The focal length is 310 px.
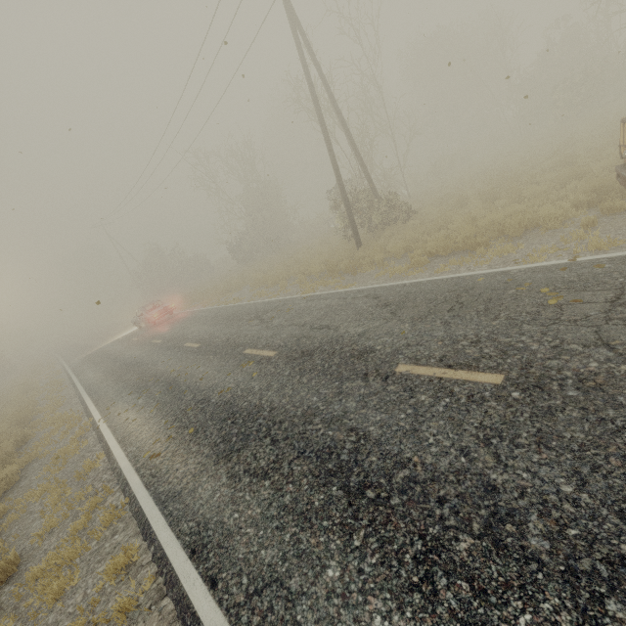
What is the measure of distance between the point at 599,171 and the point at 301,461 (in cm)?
1220

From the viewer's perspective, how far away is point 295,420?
4.92 m

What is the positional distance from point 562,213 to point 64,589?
12.1 metres

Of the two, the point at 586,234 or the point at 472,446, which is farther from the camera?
the point at 586,234

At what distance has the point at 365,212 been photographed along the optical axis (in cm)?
1658

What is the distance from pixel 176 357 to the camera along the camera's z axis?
1134cm

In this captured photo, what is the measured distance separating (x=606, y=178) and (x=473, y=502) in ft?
34.5

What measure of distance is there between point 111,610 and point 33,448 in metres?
8.93

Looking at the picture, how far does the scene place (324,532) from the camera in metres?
3.13

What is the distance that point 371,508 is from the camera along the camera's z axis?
3129 mm

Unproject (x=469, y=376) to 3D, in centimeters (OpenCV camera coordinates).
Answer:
(204, 82, 409)

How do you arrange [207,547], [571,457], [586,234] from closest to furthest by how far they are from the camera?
[571,457]
[207,547]
[586,234]

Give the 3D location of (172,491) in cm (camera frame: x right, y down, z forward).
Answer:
(-216, 275, 482)

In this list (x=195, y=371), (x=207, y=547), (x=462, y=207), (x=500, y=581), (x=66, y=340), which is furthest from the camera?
(x=66, y=340)

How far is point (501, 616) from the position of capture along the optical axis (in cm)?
208

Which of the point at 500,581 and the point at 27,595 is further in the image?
the point at 27,595

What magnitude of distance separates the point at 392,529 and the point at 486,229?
860cm

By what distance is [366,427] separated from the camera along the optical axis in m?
4.09

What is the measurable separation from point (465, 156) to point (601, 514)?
3069cm

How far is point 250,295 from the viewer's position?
56.3 ft

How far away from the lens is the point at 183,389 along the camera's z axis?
8.24 m

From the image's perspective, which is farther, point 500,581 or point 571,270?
point 571,270

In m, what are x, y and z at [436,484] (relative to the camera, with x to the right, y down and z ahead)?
(1.20, 1.66, 3.03)
